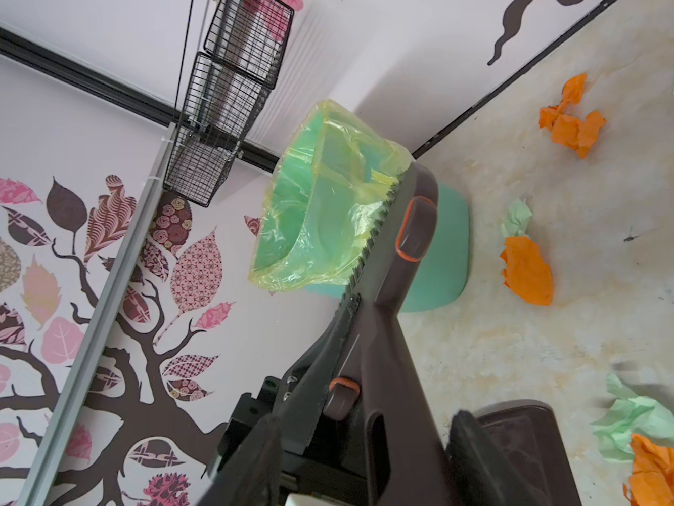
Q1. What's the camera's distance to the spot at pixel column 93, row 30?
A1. The spot at pixel column 93, row 30 sits about 60.4 centimetres away.

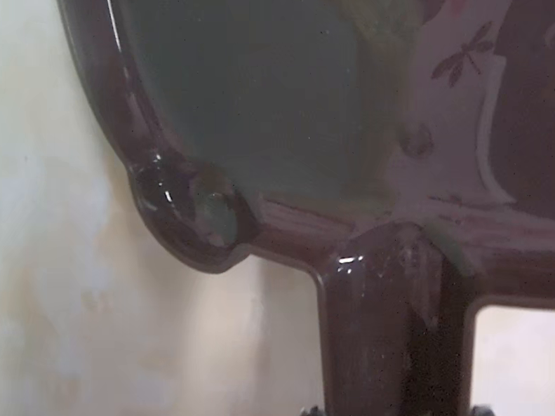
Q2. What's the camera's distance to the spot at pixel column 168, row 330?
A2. The spot at pixel column 168, row 330 sits about 15.7 centimetres away.

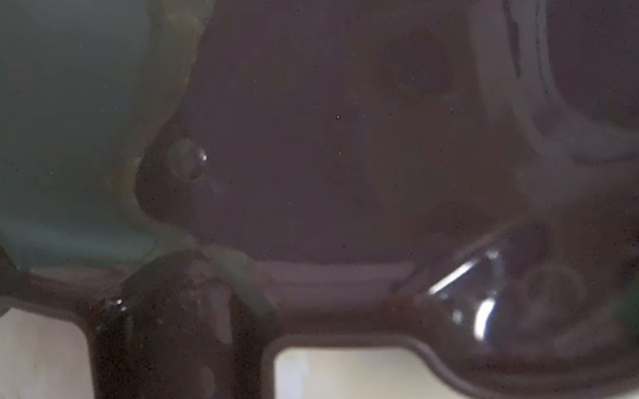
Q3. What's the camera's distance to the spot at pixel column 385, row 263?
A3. The spot at pixel column 385, row 263 sits about 8.3 centimetres away.

